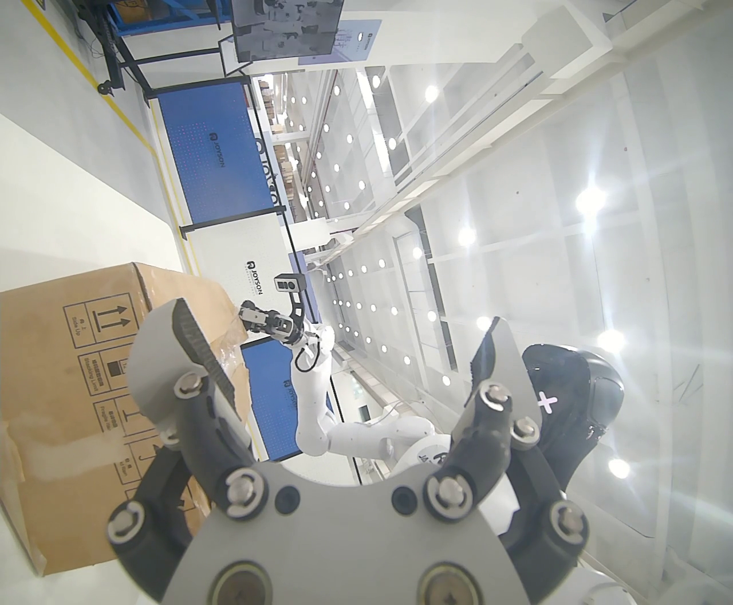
viewer distance to the box located at 68,367 ... 0.19 m.
closer one (the surface at 394,181, the surface at 91,554) ... The surface at 91,554.
depth difference (the surface at 377,380 farther than the surface at 422,236) ... 2.18 m.
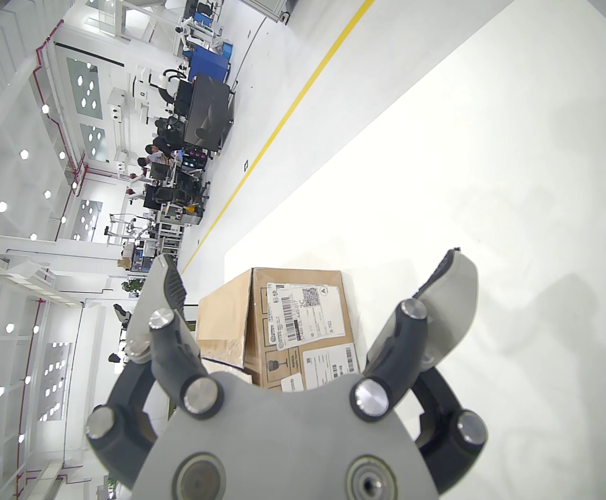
viewer distance to the box located at 294,326 ... 0.30 m.
closer one (the surface at 269,322, the surface at 109,288) ... The surface at 269,322.
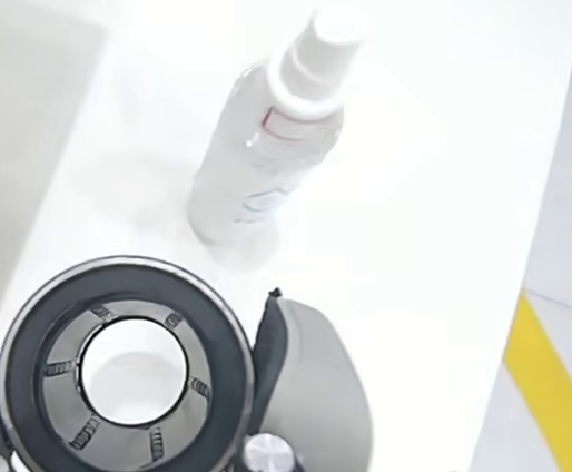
viewer distance to the surface at 312,294 ... 0.28 m.
closer one (the surface at 381,360, the surface at 452,27) ... The surface at 381,360.
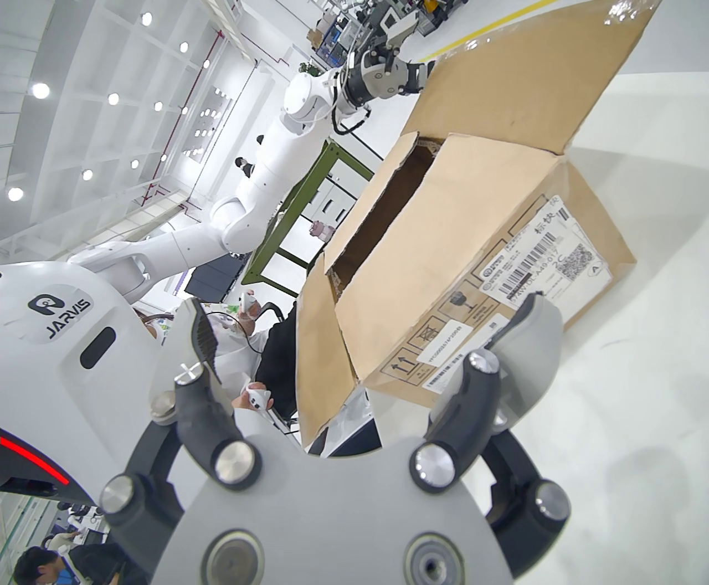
viewer distance to the surface at 50,231 ... 3.98 m.
closer one (the white barcode label located at 546,252, the surface at 198,160) ... The white barcode label located at 546,252.
